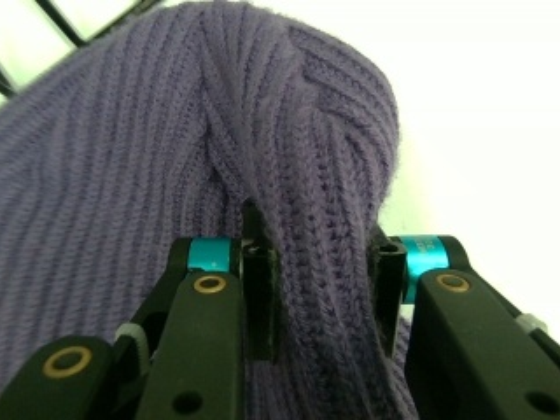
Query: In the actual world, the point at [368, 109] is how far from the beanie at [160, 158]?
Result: 5.8 cm.
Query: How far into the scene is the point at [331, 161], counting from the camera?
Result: 8.8 cm.
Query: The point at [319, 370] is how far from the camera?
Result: 8.1 cm.
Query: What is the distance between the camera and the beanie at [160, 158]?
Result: 10.6 cm.
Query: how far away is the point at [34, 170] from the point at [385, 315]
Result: 10.4 cm.
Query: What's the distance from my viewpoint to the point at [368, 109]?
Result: 9.5 cm.
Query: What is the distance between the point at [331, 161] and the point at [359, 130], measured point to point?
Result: 1.3 cm.
